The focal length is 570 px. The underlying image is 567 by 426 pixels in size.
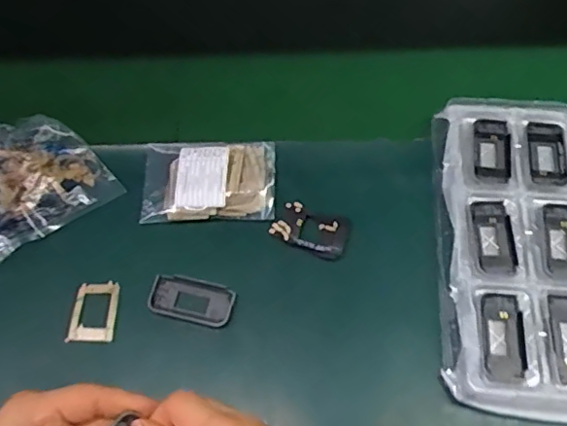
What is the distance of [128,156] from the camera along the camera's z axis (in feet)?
1.996

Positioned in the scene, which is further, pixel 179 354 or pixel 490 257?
pixel 179 354

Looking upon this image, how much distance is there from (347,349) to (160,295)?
7.35 inches

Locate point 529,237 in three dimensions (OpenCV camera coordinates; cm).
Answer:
(22.8, 2.3, 52.6)

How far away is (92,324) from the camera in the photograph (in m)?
0.536

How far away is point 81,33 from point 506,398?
909 millimetres

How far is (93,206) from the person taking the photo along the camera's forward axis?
0.578m

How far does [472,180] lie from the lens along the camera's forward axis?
0.554m

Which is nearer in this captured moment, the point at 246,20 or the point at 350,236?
the point at 350,236

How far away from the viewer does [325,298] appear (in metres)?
0.563

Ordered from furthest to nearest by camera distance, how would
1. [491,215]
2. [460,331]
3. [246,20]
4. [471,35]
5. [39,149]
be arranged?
[471,35]
[246,20]
[39,149]
[491,215]
[460,331]

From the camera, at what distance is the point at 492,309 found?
1.624ft

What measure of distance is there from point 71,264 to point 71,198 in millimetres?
67

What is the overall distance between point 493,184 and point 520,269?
0.089 metres

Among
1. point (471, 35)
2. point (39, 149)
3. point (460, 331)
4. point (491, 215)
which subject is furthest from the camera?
point (471, 35)

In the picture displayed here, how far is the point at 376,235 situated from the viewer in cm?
55.5

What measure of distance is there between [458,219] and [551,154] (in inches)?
4.95

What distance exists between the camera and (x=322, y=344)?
561 mm

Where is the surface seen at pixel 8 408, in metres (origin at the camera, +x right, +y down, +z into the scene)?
(-0.166, 0.118, 0.342)

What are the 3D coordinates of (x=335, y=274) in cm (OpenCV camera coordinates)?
(5.1, 6.1, 56.0)

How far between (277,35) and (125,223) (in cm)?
71.9

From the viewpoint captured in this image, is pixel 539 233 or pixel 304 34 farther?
pixel 304 34

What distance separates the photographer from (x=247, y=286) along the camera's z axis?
0.576 m
